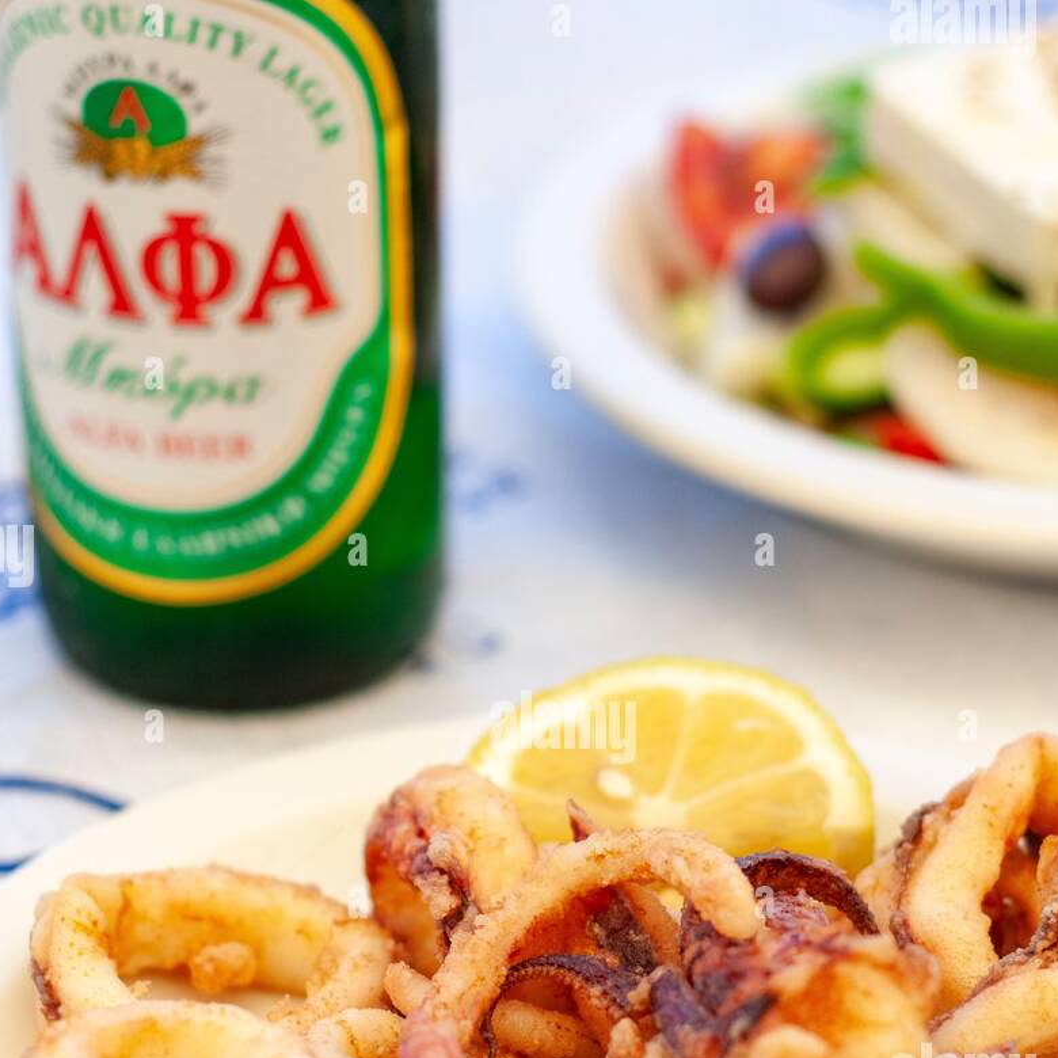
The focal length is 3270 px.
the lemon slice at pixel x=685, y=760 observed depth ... 44cm
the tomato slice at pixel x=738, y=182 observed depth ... 64cm
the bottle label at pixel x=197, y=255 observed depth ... 47cm
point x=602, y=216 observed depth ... 62cm
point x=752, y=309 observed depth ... 61cm
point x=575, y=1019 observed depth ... 39cm
